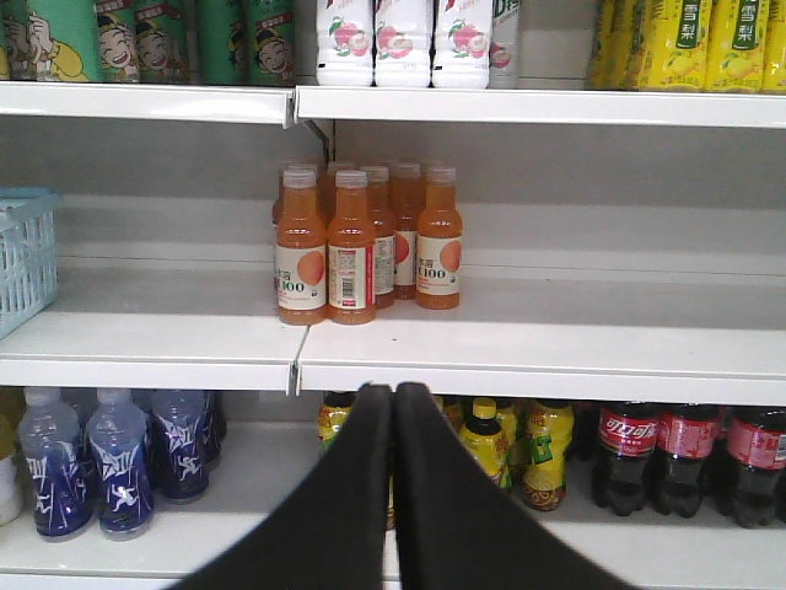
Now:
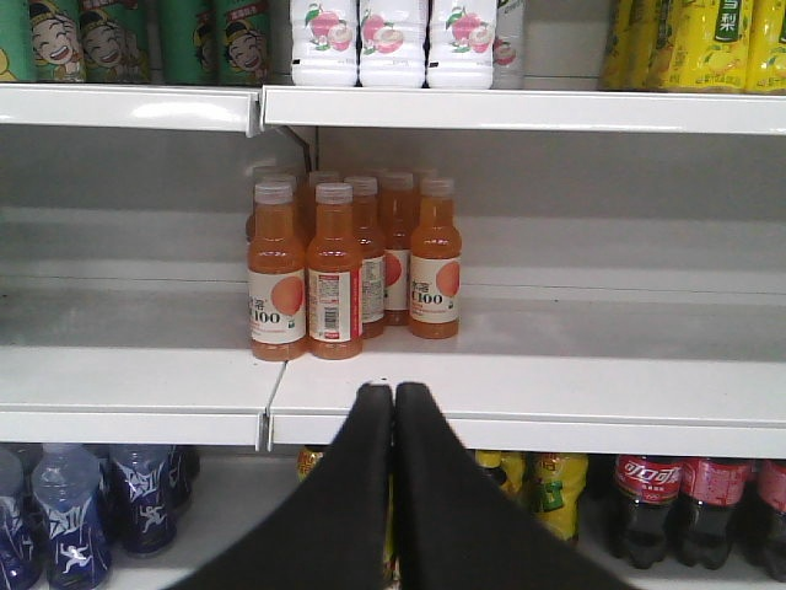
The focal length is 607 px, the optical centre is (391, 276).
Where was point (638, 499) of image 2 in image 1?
[619, 453]
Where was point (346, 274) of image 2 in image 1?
[362, 250]
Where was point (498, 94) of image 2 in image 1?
[494, 92]
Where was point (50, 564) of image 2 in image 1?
[102, 504]
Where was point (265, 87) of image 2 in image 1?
[298, 87]
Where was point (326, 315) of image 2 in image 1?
[343, 285]
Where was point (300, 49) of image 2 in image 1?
[325, 55]
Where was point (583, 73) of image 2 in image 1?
[571, 74]
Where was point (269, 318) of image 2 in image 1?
[295, 288]
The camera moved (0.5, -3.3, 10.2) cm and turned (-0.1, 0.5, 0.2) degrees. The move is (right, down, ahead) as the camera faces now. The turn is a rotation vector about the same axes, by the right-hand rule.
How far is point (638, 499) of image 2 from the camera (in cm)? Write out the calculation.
Match in image 1: (619, 453)
Lens distortion: small
Corrected for the turn = (619, 453) rotated by (0.1, -0.5, -0.2) degrees = (613, 450)
Parallax in y = 450 - 499 = -49 px
Pixels from centre = 450 - 276 = 174 px
Depth = (focal length * move down - pixels from centre * move ahead) / parallax = (607 * (-3.3) - 174 * 10.2) / (-49) = (-2003.1 - 1774.8) / (-49) = -3777.9 / (-49) = 77.1 cm
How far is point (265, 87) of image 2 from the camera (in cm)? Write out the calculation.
Match in image 1: (298, 87)
Lens distortion: small
Corrected for the turn = (298, 87) rotated by (0.1, -0.5, -0.2) degrees = (292, 86)
Parallax in x = 292 - 265 = 27 px
Pixels from centre = 292 - 391 = -99 px
Depth = (focal length * move right - pixels from centre * move ahead) / parallax = (607 * 0.5 - (-99) * 10.2) / 27 = (303.5 - (-1009.8)) / 27 = 1313.3 / 27 = 48.6 cm
